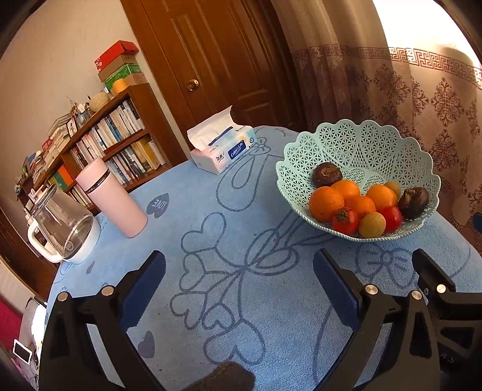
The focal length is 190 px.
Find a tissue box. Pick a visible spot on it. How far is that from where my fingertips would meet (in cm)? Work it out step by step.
Where the fingertips would meet: at (238, 246), depth ~ 13.1 cm
Tissue box: at (226, 148), depth ~ 36.4 cm
Forward = object depth - fingertip depth = 36.4 - 13.1 = 23.3 cm
Right of the fingertips ~ -2.5 cm
Down from the fingertips ~ -13.5 cm
Straight-line distance = sqrt(forward**2 + right**2 + down**2) = sqrt(23.3**2 + (-2.5)**2 + (-13.5)**2) = 27.0 cm
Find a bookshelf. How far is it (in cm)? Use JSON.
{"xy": [141, 94], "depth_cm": 79.8}
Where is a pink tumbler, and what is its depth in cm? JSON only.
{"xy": [102, 188], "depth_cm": 25.5}
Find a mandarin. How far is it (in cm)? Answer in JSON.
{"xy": [325, 201], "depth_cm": 17.0}
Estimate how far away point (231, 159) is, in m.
0.379
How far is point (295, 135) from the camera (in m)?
0.395
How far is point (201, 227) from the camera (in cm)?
27.2
